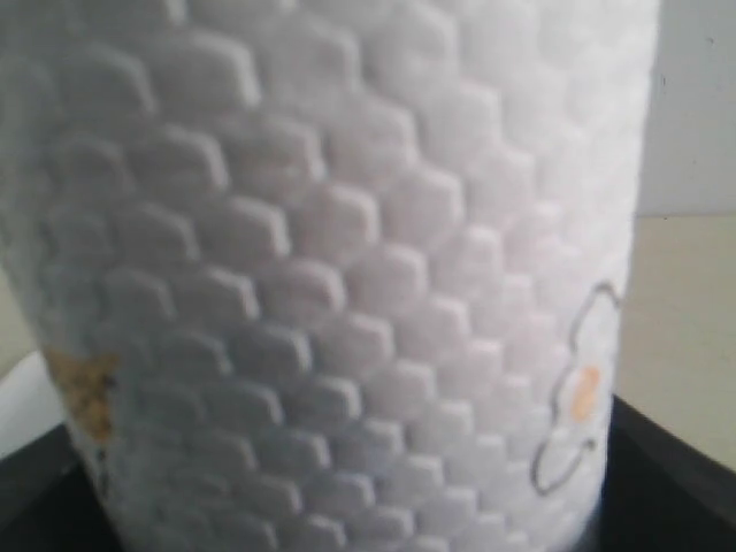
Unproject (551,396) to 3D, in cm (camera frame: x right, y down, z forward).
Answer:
(2.0, 1.5, 6.1)

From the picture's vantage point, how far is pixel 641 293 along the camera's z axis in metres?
0.356

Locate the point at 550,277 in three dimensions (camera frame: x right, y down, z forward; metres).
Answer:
(0.018, 0.003, 0.055)

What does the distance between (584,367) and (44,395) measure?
35.7 cm

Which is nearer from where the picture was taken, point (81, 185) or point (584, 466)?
point (81, 185)

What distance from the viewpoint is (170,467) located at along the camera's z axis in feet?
0.189

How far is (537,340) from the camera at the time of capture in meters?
0.056

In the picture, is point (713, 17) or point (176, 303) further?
point (713, 17)

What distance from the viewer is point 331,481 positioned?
0.187ft

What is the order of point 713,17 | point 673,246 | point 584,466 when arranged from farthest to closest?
point 673,246 > point 713,17 > point 584,466

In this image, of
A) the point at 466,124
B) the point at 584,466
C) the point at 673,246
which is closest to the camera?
the point at 466,124

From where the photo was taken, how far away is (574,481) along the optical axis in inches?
2.78

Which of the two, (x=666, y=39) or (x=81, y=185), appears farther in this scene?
(x=666, y=39)

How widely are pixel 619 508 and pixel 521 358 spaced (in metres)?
0.032

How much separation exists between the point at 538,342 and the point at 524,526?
26 millimetres

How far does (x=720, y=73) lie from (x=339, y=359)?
0.423 metres

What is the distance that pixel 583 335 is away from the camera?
61mm

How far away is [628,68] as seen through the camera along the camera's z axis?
2.18 inches

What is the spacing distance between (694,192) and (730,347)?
161 mm

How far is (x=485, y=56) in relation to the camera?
4.6cm

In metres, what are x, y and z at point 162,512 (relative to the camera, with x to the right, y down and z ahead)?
(-0.022, 0.028, 0.062)

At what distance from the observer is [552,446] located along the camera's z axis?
0.065 m

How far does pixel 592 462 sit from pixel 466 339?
0.107 ft
